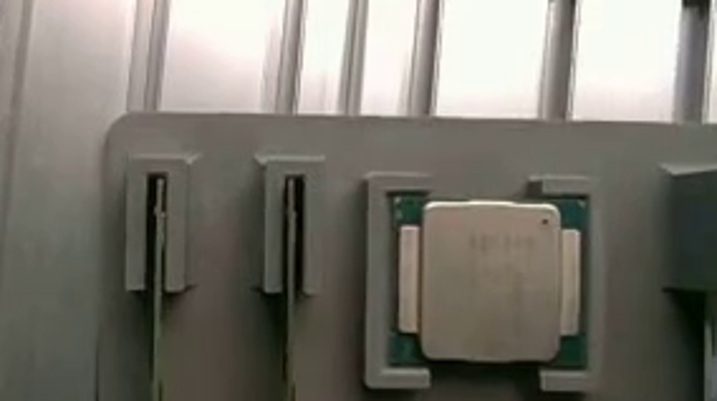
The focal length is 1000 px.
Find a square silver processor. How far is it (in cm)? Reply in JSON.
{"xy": [491, 253], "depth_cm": 26.7}
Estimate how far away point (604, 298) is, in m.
0.280
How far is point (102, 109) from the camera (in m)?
0.292
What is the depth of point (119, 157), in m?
0.287
